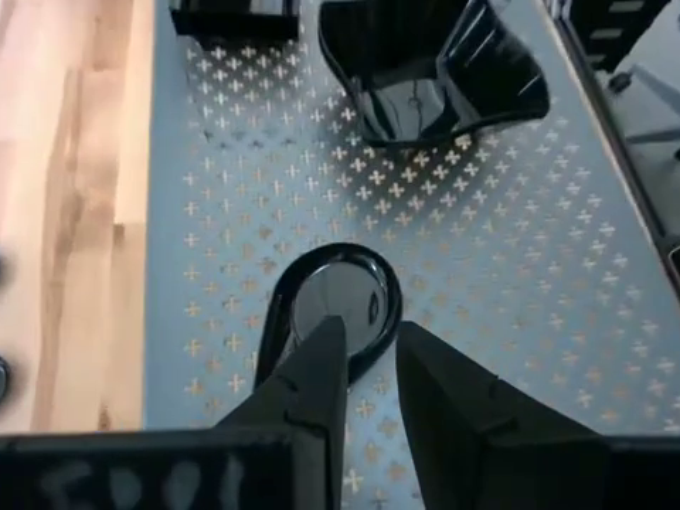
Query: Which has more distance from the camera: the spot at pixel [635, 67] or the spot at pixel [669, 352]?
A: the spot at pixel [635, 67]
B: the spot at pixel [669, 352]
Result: A
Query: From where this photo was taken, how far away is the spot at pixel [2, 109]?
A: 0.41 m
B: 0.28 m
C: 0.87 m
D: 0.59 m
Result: A
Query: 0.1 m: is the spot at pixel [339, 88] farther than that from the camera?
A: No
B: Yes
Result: B
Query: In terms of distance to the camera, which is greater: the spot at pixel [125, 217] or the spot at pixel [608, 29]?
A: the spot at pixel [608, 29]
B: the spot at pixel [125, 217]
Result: A
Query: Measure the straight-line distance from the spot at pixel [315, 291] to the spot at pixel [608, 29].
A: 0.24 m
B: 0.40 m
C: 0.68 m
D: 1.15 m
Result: C
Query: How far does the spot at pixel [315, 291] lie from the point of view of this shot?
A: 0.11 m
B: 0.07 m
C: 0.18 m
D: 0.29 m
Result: C
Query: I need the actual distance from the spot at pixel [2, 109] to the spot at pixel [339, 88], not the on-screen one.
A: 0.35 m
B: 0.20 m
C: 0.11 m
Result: A
